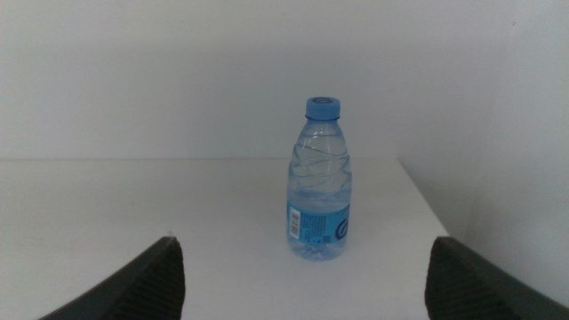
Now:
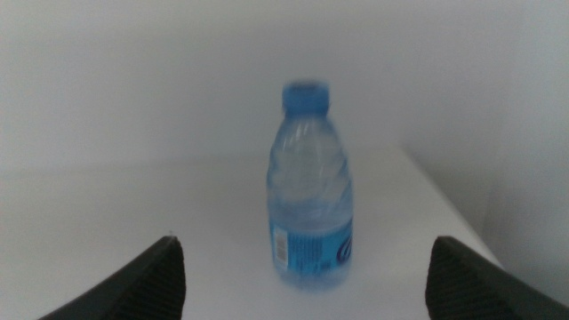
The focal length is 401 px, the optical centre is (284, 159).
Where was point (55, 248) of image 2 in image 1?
[110, 216]
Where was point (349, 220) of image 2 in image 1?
[347, 207]
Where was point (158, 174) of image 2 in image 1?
[189, 166]
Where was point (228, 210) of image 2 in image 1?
[248, 198]
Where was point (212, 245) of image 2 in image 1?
[235, 223]
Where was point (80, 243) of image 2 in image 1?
[129, 213]
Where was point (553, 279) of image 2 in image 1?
[514, 277]
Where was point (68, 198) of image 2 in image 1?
[115, 179]
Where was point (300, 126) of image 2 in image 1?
[317, 129]
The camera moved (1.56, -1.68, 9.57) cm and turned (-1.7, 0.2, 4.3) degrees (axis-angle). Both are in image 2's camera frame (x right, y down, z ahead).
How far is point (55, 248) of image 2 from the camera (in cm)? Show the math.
In image 1: (110, 216)
Lens distortion: small
Corrected for the turn = (110, 216) rotated by (1.7, -0.2, -4.3) degrees = (113, 217)
Disparity in x = 113 - 55 = 58 px
Pixels from centre = 113 - 284 = -171 px
Depth = (focal length × move right - pixels from centre × move ahead) / disparity = (401 × 1.56 - (-171) × 9.57) / 58 = (625.56 - (-1636.47)) / 58 = 2262.03 / 58 = 39.0 cm
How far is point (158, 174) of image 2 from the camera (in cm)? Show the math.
In image 1: (189, 166)
Lens distortion: small
Corrected for the turn = (189, 166) rotated by (1.7, -0.2, -4.3) degrees = (188, 161)
Disparity in x = 188 - 158 = 30 px
Pixels from centre = 188 - 284 = -96 px
Depth = (focal length × move right - pixels from centre × move ahead) / disparity = (401 × 1.56 - (-96) × 9.57) / 30 = (625.56 - (-918.72)) / 30 = 1544.28 / 30 = 51.5 cm
